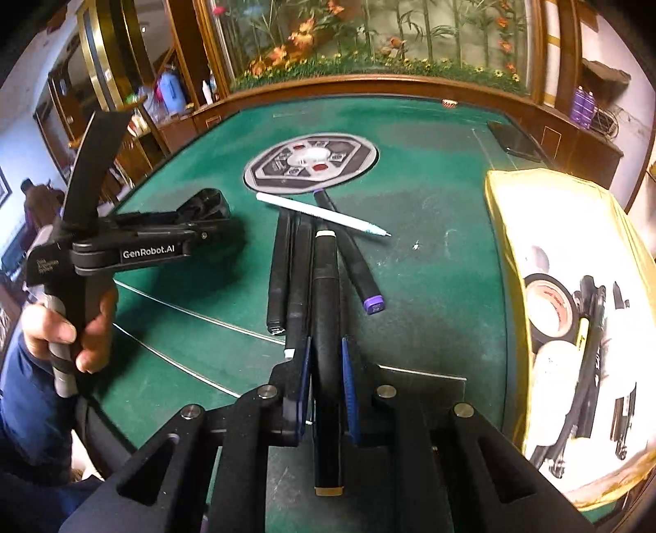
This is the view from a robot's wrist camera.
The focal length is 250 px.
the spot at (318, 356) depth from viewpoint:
115 mm
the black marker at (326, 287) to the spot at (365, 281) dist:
46 mm
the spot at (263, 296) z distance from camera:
192 mm
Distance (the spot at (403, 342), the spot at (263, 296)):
109 mm
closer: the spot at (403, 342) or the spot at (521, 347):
The spot at (521, 347)
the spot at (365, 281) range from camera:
173 mm
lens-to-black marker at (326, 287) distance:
135 mm
